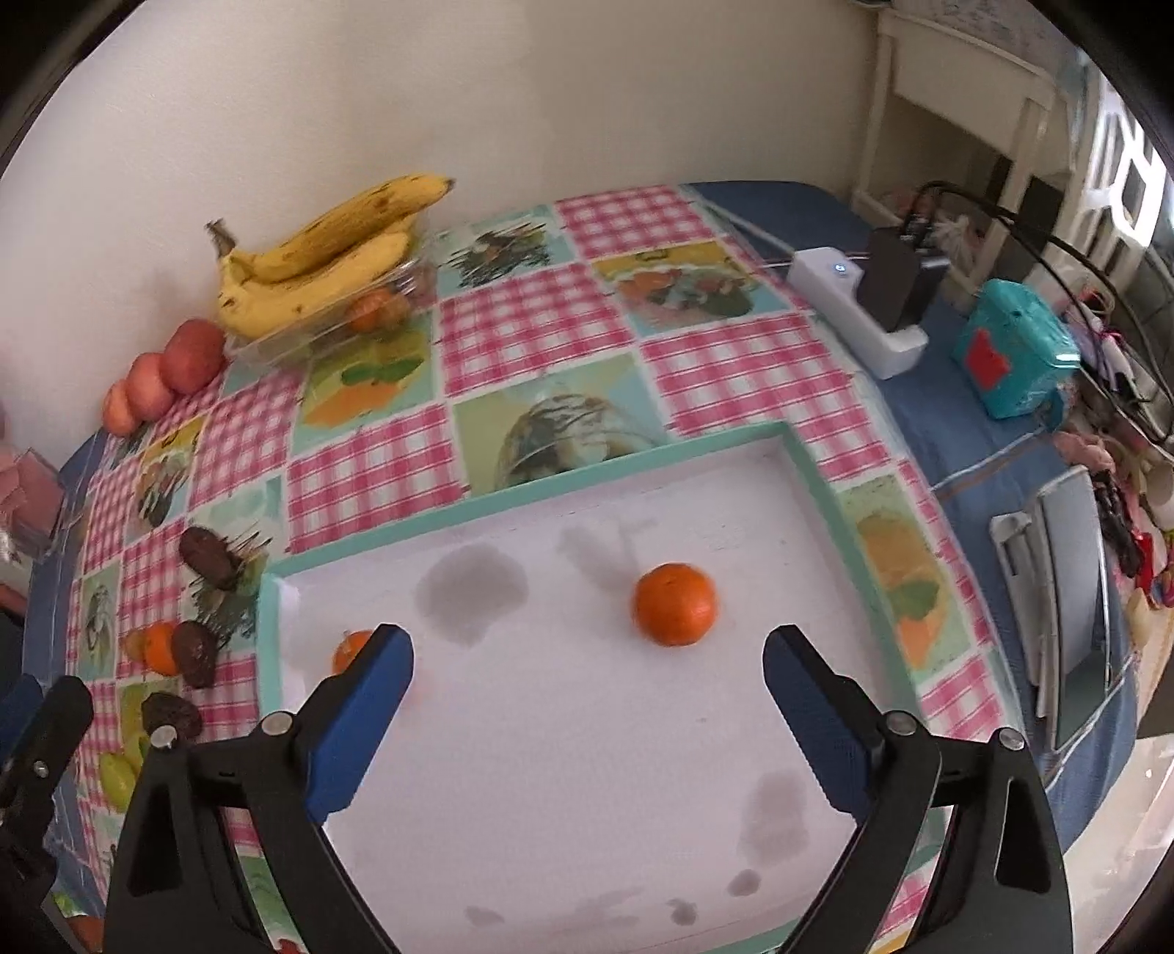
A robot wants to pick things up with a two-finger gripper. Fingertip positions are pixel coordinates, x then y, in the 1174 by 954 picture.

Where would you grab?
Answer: [[611, 586], [730, 636]]

